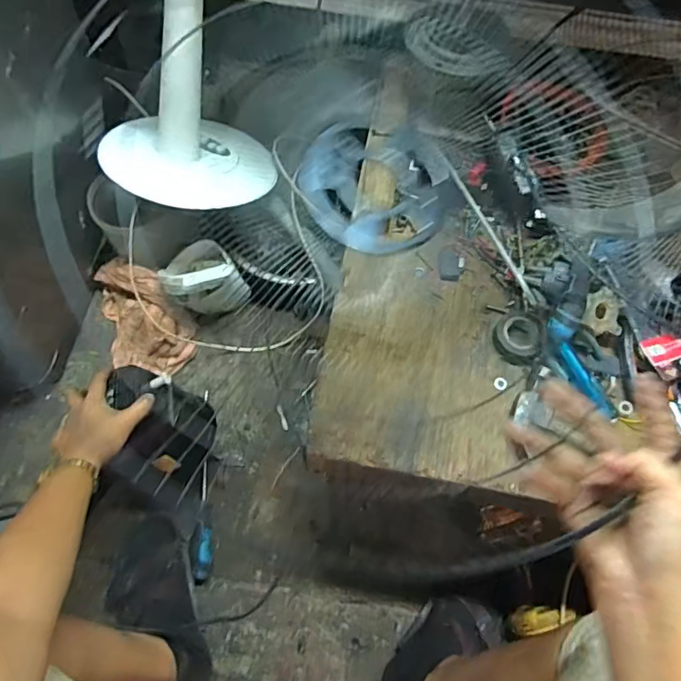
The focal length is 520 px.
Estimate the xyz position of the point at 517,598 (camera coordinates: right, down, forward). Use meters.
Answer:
(0.264, 0.386, 0.782)

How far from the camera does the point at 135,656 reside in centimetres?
59.5

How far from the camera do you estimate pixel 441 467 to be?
1.861 feet

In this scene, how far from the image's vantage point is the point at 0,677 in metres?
0.34

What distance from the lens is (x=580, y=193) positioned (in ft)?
2.17

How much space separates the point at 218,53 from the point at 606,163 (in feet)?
1.86

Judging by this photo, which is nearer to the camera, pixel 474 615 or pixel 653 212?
pixel 653 212

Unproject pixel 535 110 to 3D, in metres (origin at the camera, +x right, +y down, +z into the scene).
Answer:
(0.248, -0.293, 0.665)

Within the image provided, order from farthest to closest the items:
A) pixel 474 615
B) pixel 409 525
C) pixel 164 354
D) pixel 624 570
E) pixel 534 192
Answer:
1. pixel 164 354
2. pixel 409 525
3. pixel 474 615
4. pixel 534 192
5. pixel 624 570

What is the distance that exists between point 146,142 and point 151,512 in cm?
58.5

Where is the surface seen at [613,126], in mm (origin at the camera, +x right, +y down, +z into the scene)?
(333, -262, 638)

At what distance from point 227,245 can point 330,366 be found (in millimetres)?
410

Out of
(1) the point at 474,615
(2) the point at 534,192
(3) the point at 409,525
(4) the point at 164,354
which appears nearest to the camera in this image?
(2) the point at 534,192

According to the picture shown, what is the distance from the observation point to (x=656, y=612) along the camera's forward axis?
310mm

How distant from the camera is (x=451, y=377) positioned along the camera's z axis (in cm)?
61.3

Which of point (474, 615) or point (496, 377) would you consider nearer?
point (496, 377)

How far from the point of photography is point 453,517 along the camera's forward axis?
0.83 meters

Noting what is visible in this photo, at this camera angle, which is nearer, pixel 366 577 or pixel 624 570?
pixel 624 570

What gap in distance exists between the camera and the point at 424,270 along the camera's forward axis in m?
0.66

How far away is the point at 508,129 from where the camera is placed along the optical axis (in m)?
0.68

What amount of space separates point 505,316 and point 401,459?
8.47 inches

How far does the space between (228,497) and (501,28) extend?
783 mm

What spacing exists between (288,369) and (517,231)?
0.45m
